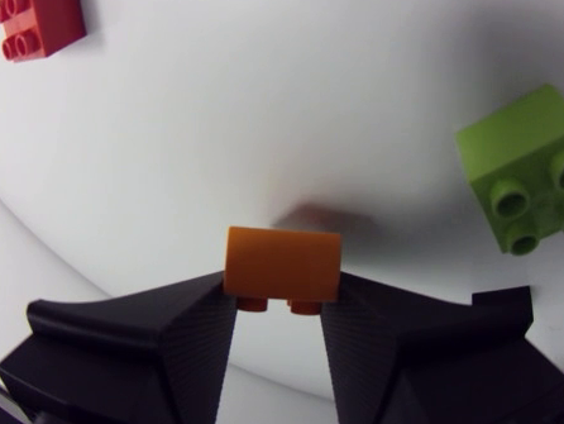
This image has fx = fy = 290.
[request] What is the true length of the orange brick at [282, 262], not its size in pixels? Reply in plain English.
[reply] Best guess, 1.3 inches.
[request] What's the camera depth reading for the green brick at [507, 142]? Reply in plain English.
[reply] Its depth is about 1.8 inches.
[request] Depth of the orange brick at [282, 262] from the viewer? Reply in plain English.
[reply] About 3.0 inches from the camera.
